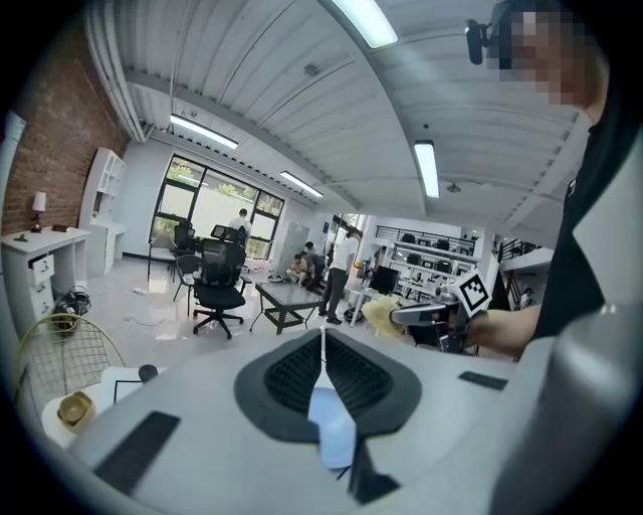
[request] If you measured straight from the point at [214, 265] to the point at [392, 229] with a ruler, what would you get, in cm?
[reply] ~644.3 cm
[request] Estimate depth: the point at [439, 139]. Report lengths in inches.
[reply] ~49.8 in
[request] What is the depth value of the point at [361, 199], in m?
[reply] ~4.148 m
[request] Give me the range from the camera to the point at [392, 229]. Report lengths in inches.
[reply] ~243.7 in
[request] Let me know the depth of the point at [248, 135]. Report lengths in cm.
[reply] ~187.5 cm
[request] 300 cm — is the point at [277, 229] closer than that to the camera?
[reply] No
